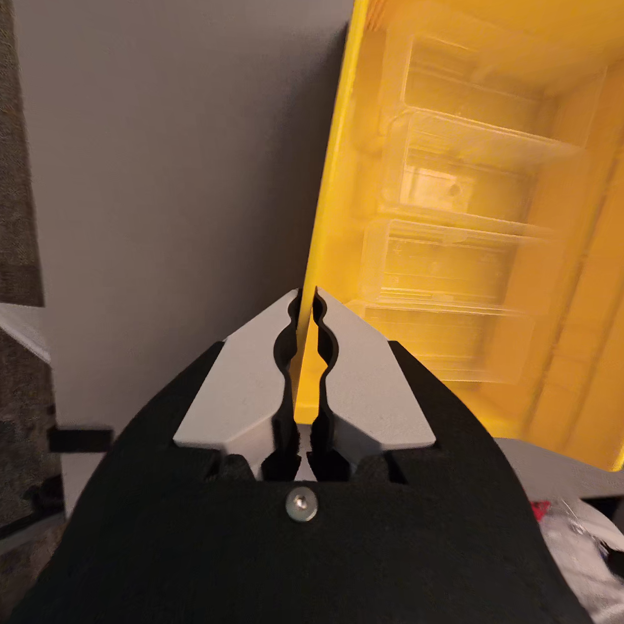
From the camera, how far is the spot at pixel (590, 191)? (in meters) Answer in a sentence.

In camera coordinates, the spot at pixel (590, 191) has a depth of 0.198 meters.

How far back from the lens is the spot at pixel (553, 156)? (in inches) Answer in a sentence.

The spot at pixel (553, 156) lies at roughly 8.3 inches from the camera.

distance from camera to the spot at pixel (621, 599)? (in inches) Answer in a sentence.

From the viewpoint of this photo, the spot at pixel (621, 599) is 13.7 inches away.

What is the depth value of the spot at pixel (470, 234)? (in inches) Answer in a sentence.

From the viewpoint of this photo, the spot at pixel (470, 234) is 8.8 inches away.

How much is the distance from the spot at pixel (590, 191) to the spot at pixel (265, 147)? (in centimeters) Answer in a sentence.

The Euclidean distance from the spot at pixel (590, 191) to the spot at pixel (265, 147) measures 23.7 centimeters.

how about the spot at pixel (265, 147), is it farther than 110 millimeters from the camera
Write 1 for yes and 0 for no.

1

